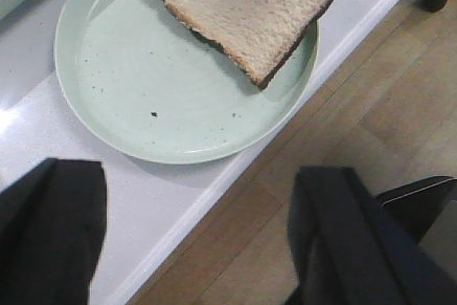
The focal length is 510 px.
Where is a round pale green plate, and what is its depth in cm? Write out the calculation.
Position in the image: (155, 92)
Endpoints: (64, 6), (279, 122)
Size in the image = √((279 − 64)² + (122 − 6)²) = 244 px
Physical size ≈ 17.5 cm
Distance = focal length × physical size / size in the image = 510 × 17.5 / 244 = 36.6 cm
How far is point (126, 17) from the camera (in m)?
0.385
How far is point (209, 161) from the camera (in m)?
0.344
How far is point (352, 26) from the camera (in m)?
0.365
